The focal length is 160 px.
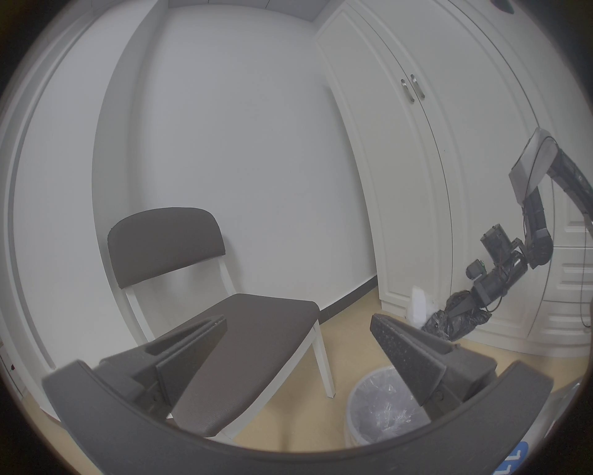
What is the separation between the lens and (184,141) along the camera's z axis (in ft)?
1.864

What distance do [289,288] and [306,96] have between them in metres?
1.218

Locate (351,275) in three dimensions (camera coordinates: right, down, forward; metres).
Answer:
(0.374, 0.252, 1.026)

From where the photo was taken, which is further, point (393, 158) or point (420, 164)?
point (393, 158)

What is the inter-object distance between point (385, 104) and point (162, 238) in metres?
0.978

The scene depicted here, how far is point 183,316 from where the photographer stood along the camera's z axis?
1.883 ft

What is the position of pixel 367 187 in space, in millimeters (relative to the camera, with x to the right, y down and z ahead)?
(357, -252, 742)

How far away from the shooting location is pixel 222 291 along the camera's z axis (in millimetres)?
657

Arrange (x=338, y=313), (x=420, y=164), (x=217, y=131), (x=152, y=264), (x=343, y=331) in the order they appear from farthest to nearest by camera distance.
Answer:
1. (x=338, y=313)
2. (x=343, y=331)
3. (x=217, y=131)
4. (x=420, y=164)
5. (x=152, y=264)

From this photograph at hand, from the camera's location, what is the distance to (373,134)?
61.3cm

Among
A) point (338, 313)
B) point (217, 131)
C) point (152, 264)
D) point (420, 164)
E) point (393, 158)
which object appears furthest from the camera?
point (338, 313)

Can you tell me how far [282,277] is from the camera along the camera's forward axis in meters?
0.801

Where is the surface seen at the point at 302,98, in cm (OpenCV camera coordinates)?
(3.8, -91.0, 83.6)

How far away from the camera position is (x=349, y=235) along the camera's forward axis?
1.007 meters

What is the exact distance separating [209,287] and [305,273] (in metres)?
0.490

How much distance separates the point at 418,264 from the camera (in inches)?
23.45

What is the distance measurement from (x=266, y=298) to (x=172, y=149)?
74.8cm

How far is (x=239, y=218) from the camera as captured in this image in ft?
2.302

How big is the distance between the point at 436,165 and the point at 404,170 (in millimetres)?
139

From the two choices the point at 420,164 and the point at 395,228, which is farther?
the point at 395,228

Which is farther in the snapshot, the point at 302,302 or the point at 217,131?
the point at 217,131

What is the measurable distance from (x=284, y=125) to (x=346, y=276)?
39.29 inches

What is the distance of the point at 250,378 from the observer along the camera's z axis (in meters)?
0.200
